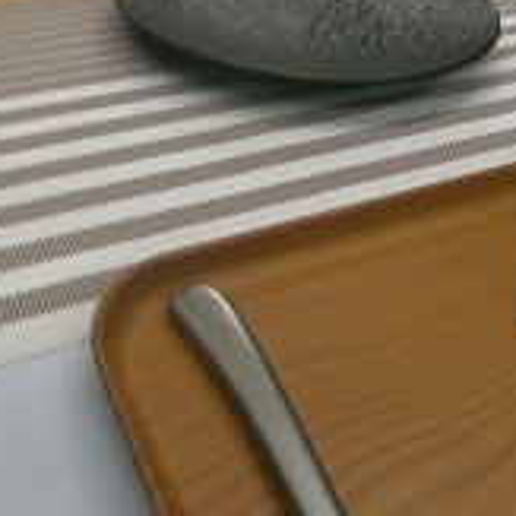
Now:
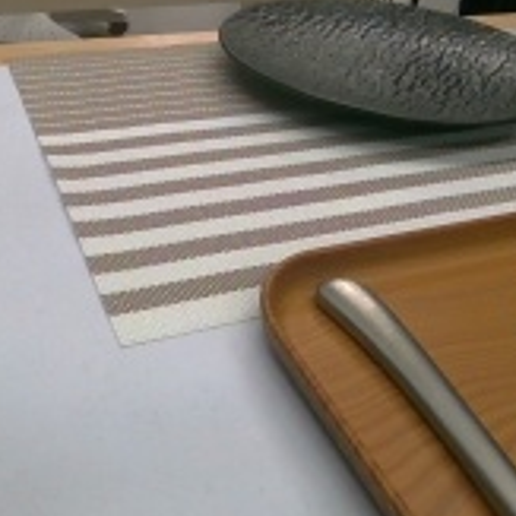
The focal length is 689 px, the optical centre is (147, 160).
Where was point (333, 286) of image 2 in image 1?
[188, 295]
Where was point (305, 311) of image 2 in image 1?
[153, 328]
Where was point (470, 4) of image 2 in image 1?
out of view
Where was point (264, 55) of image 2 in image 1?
[165, 5]
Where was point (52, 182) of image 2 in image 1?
out of view
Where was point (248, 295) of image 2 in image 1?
[94, 308]
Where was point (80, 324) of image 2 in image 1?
out of view
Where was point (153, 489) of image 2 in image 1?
out of view
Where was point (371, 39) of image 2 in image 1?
out of view
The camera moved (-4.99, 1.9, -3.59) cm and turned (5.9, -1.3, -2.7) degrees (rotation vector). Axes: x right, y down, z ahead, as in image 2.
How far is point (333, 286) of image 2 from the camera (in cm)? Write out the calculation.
Match in image 1: (188, 295)
Lens distortion: small
Without the rotation = (188, 295) rotated by (-5.9, 1.3, 2.7) degrees = (197, 373)
Parallax in x = 197 − 333 = -136 px
Pixels from centre = 197 − 147 = 50 px
Depth = (focal length × move right − pixels from centre × move ahead) / parallax = (689 × (-4.99) − 50 × (-3.59)) / (-136) = (-3438.11 − (-179.5)) / (-136) = -3258.61 / (-136) = 24.0 cm
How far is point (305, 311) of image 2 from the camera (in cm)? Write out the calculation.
Match in image 1: (153, 328)
Lens distortion: small
Without the rotation = (153, 328) rotated by (-5.9, 1.3, 2.7) degrees = (159, 406)
Parallax in x = 159 − 305 = -146 px
Pixels from centre = 159 − 147 = 12 px
Depth = (focal length × move right − pixels from centre × move ahead) / parallax = (689 × (-4.99) − 12 × (-3.59)) / (-146) = (-3438.11 − (-43.08)) / (-146) = -3395.03 / (-146) = 23.3 cm
